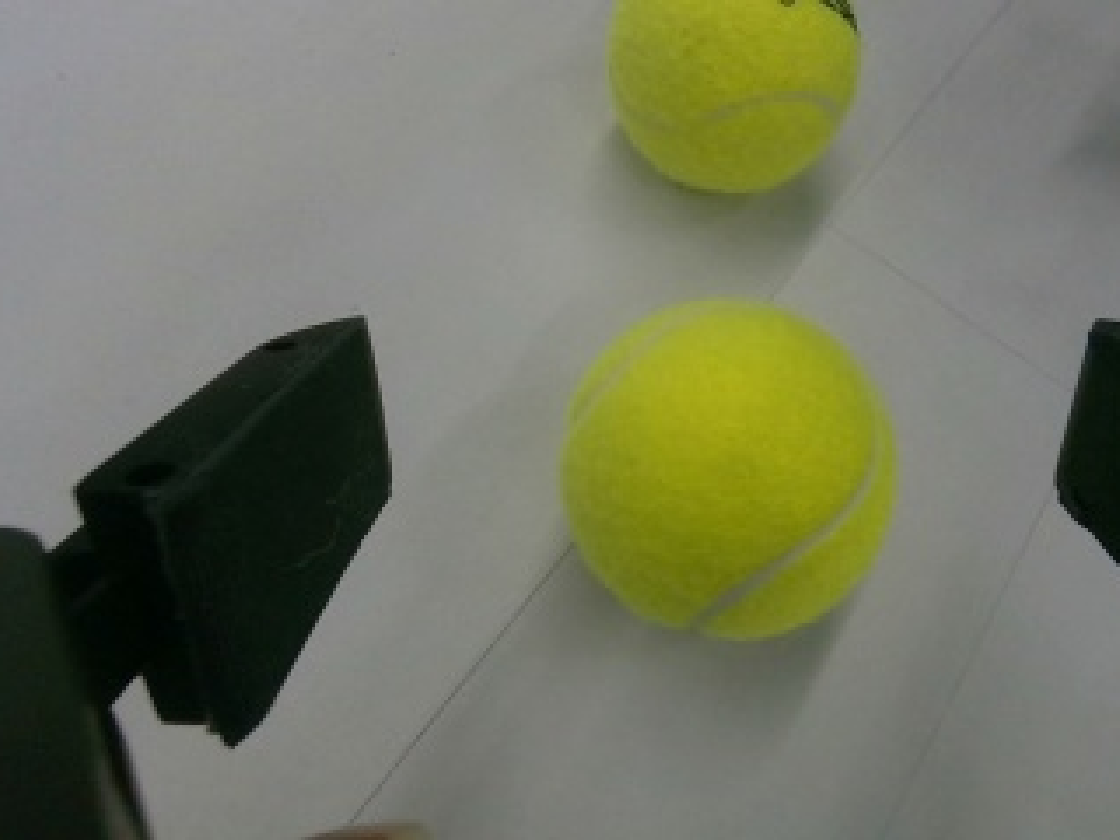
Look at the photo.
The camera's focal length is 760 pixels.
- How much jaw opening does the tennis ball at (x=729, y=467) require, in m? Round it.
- My estimate is 0.06 m.
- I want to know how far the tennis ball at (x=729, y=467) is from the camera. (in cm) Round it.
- It's roughly 12 cm from the lens.
